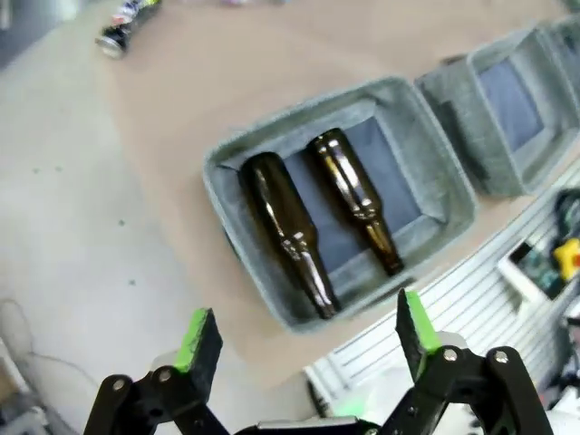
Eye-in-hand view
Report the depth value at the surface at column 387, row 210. around 43.0 cm
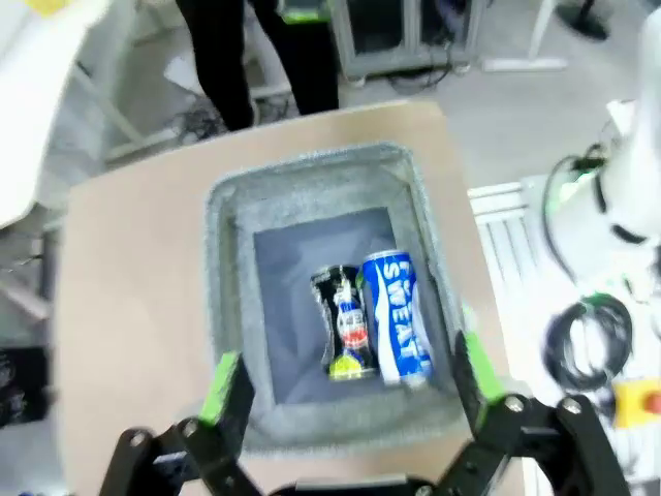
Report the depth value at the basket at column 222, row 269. around 37.8 cm
